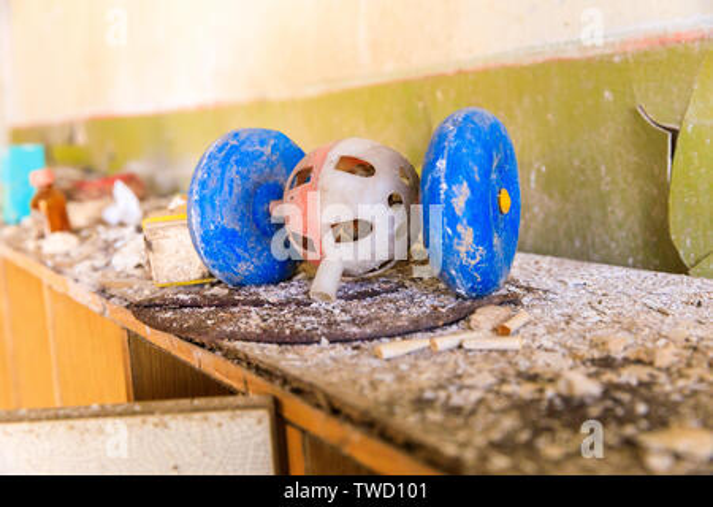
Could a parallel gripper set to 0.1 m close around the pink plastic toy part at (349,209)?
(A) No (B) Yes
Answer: B
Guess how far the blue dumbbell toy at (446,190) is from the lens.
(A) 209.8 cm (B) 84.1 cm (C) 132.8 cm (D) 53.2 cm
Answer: D
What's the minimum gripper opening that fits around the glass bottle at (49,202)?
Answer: 3.1 cm.
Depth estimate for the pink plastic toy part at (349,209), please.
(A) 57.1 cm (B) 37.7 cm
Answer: A
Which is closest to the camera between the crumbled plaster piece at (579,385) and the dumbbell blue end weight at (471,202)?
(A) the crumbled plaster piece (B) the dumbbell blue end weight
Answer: A
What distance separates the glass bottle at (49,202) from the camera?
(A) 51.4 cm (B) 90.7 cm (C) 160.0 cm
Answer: B
